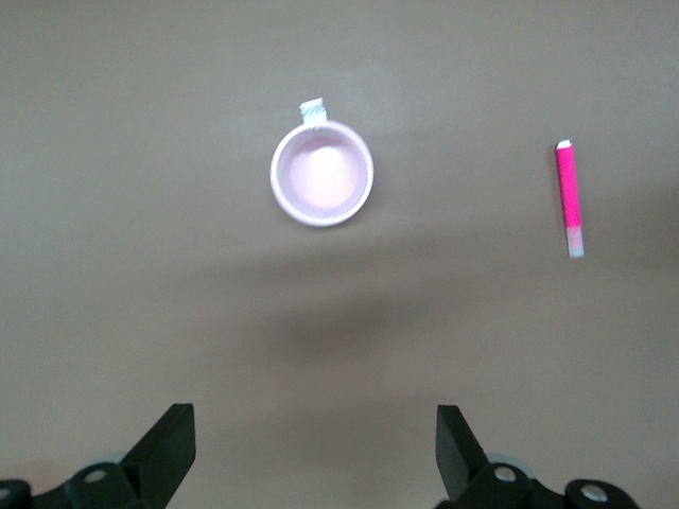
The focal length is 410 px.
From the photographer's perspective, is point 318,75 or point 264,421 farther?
point 264,421

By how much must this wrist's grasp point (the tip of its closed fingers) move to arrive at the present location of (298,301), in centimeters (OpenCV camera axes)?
(-4.2, -1.2, 32.6)

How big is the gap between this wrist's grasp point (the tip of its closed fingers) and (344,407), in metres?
0.382

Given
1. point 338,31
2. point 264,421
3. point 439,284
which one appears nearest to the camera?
point 338,31

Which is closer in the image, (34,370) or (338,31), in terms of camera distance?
(338,31)

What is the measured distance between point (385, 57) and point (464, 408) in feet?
1.413

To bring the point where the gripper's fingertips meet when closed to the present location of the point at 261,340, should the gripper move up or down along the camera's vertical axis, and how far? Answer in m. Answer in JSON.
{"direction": "down", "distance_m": 0.037}

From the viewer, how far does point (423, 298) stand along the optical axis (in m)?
0.492

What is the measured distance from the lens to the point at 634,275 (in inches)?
19.33

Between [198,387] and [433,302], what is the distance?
30.9 cm

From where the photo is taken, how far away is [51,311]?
0.487 m

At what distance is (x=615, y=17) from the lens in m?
0.426

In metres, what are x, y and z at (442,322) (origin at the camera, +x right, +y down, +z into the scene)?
(0.122, 0.078, 0.500)

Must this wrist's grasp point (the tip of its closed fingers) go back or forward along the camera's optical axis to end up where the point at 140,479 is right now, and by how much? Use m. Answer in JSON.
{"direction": "back", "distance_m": 0.052}

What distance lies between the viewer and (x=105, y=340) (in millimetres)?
496

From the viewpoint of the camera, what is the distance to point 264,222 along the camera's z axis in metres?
0.467

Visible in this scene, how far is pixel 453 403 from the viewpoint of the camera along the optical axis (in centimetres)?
52.5

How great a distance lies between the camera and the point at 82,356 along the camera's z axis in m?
0.500

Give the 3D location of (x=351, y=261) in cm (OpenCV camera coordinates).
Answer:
(1.0, 0.3, 48.0)

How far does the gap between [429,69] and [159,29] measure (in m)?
0.283

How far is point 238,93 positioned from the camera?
0.435 m

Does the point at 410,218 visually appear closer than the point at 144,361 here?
Yes

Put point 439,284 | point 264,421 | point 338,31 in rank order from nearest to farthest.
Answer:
point 338,31
point 439,284
point 264,421

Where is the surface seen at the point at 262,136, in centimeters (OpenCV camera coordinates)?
(-8.7, -13.3, 44.5)

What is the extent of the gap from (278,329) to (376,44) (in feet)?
1.105

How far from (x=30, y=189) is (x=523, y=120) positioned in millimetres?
551

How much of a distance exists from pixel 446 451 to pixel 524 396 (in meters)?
0.453
